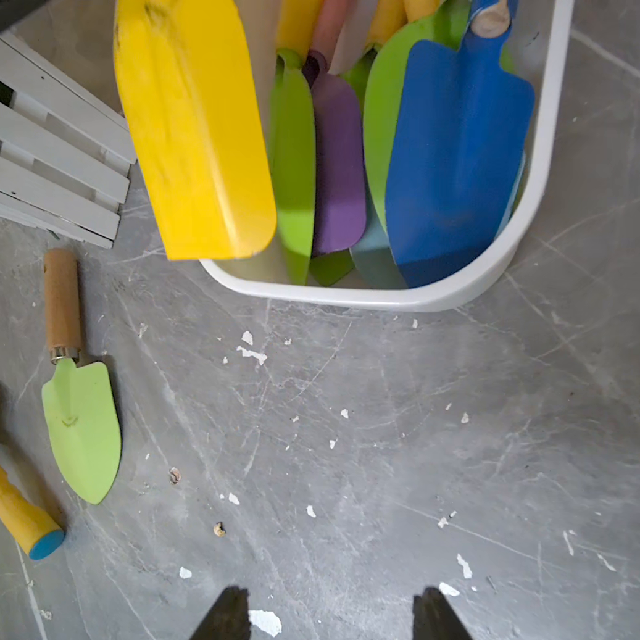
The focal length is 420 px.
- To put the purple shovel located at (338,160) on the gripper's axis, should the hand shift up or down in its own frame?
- up
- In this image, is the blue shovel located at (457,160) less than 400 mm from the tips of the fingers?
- yes
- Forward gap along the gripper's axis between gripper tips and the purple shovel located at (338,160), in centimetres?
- approx. 16.6 cm
